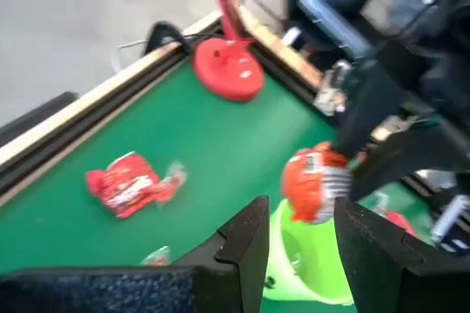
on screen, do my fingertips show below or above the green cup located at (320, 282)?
above
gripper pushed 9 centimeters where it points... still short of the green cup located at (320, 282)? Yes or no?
yes
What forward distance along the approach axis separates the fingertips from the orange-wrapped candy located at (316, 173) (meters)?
roughly 0.021 meters
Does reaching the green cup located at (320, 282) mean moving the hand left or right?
right
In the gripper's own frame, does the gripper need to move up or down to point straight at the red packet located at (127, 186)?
down
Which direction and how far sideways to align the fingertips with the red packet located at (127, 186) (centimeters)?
20.0 centimeters to the left
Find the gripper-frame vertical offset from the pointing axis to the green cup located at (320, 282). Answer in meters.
0.253 meters down
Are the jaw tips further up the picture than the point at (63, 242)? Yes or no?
yes
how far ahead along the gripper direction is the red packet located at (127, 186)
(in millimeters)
roughly 223 millimeters
